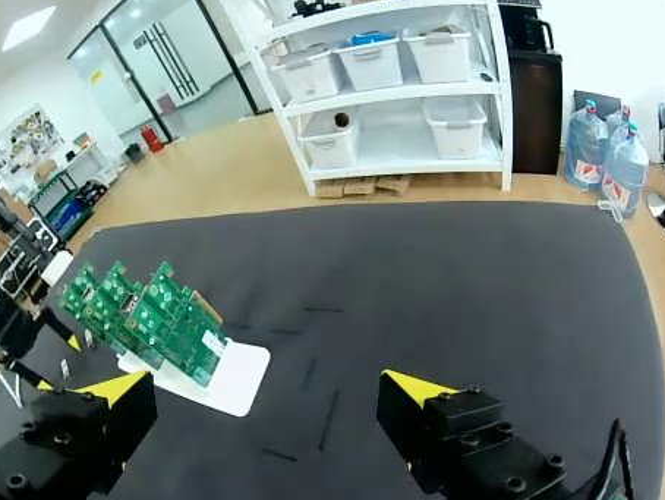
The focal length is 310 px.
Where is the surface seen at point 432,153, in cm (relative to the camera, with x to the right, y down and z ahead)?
(54.1, -50.5, 151.7)

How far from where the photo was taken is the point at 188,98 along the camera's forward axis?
3356 mm

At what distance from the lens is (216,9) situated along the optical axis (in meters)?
2.387

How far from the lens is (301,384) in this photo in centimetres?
27.6

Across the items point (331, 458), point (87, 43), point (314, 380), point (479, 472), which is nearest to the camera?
point (479, 472)

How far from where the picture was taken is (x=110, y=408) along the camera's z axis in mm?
62

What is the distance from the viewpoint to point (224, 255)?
44.7 cm

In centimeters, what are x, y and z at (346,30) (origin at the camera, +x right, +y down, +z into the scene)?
(14.0, -124.2, 143.4)

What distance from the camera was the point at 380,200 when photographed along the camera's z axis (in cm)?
163.0

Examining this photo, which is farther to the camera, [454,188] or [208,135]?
[208,135]

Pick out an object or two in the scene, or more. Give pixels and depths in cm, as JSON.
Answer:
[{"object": "white stand", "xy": [223, 374], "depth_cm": 29.8}]

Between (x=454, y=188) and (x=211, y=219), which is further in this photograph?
(x=454, y=188)

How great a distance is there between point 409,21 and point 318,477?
1.858 m

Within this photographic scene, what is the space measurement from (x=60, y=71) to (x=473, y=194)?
5563 millimetres

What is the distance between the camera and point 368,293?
1.097 ft

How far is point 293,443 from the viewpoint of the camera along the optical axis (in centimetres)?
23.4

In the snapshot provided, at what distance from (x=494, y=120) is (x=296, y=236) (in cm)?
158.1

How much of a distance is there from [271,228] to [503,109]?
1.287m
